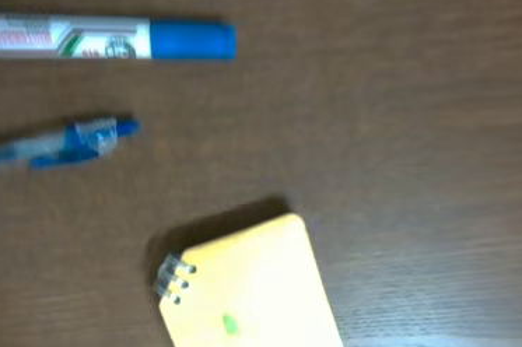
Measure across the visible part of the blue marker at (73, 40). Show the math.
Physical size: about 1.7 cm
Opposite edges: (73, 56), (74, 15)
Size in the image = sqrt((74 - 73)^2 + (56 - 15)^2) = 41 px
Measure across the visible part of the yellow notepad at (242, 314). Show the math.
Physical size: about 7.9 cm
Opposite edges: (172, 339), (323, 287)
Size in the image = sqrt((323 - 172)^2 + (339 - 287)^2) = 160 px
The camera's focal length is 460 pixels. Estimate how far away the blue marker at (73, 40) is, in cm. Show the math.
Depth = focal length * physical size / size in the image = 460 * 1.7 / 41 = 19.1 cm
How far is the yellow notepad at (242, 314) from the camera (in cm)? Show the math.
Depth = focal length * physical size / size in the image = 460 * 7.9 / 160 = 22.7 cm
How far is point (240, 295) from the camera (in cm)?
22.4
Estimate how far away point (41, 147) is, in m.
0.211
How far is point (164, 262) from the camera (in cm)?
22.4
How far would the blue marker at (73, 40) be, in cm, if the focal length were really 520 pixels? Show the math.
Depth = focal length * physical size / size in the image = 520 * 1.7 / 41 = 21.6 cm
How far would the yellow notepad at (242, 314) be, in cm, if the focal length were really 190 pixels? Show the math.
Depth = focal length * physical size / size in the image = 190 * 7.9 / 160 = 9.4 cm
